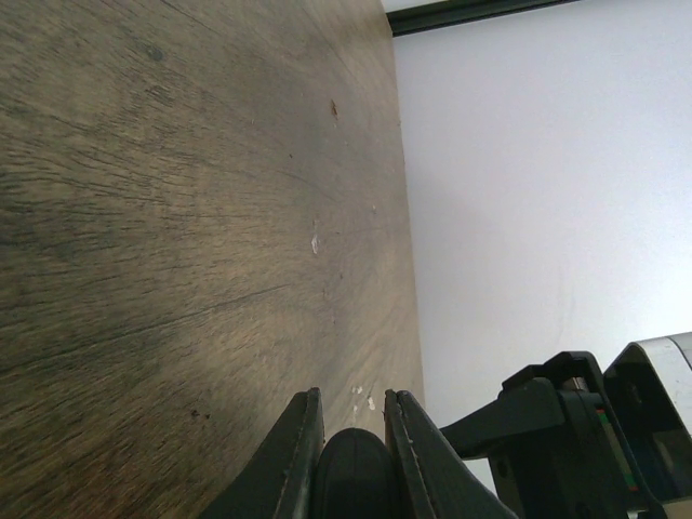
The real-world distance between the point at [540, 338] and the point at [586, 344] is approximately 7.4 centimeters.
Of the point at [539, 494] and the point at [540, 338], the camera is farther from the point at [540, 338].
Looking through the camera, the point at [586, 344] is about 70.0 centimeters away.
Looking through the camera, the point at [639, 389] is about 14.5 centimeters away.
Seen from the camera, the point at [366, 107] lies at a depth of 37.6 centimeters.
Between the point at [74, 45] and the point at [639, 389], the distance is 18.5 centimeters.
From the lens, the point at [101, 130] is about 8.0 centimeters away.
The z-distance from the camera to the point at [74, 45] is 7.6 centimeters.
